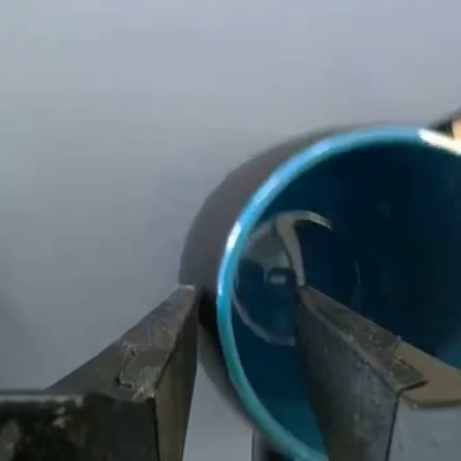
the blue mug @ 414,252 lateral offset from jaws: right 6.3 cm
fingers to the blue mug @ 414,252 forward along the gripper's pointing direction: 4.2 cm
